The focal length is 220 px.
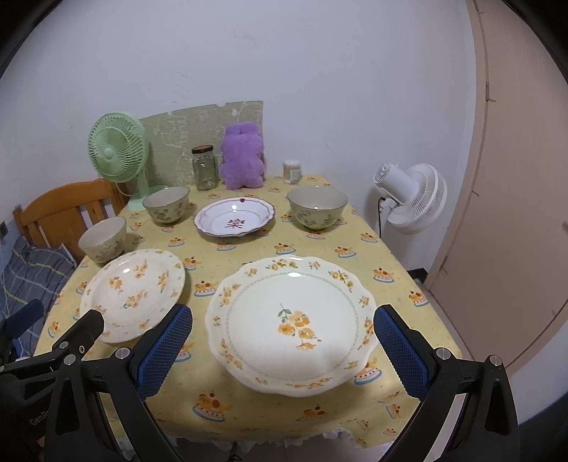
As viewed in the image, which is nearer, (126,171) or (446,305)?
(126,171)

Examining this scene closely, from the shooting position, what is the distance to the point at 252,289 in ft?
1.023

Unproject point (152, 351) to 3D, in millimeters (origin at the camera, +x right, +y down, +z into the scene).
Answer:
(-51, 43, 68)

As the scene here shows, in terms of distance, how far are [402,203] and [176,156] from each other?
2.712 feet

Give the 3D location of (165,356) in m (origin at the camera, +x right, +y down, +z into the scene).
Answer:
(-0.051, 0.049, 0.076)

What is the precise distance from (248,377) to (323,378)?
0.077 meters

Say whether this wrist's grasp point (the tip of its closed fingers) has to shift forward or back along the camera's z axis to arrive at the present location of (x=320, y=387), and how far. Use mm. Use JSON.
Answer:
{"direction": "forward", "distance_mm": 47}

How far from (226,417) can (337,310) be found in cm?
19.8

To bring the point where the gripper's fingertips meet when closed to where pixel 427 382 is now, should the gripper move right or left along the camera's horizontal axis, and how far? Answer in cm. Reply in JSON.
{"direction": "right", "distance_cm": 5.2}

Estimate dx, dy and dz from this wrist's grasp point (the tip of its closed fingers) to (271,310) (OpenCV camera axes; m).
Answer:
(-0.016, 0.055, 0.162)

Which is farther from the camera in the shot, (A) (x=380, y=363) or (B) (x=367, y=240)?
(B) (x=367, y=240)

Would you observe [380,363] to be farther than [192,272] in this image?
No

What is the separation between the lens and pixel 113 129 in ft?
1.258

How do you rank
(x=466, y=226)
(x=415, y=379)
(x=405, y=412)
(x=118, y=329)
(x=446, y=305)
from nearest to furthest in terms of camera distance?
1. (x=415, y=379)
2. (x=405, y=412)
3. (x=118, y=329)
4. (x=466, y=226)
5. (x=446, y=305)

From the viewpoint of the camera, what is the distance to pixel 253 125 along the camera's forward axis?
640 millimetres

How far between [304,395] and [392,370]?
12.1 centimetres

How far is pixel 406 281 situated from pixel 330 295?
15.2 cm

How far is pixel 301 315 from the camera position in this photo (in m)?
0.283

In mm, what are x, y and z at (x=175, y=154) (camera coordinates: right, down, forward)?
(-380, -316, 665)

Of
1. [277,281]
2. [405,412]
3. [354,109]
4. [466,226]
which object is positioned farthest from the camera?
[466,226]

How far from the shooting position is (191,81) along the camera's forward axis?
1.730ft

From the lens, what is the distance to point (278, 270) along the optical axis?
33.2cm

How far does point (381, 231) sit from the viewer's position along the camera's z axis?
0.787 m

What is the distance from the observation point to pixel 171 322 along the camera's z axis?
0.087 m

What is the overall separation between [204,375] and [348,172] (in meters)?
0.817

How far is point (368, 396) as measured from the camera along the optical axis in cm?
18.9

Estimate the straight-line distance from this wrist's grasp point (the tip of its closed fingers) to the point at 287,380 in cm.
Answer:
13.4
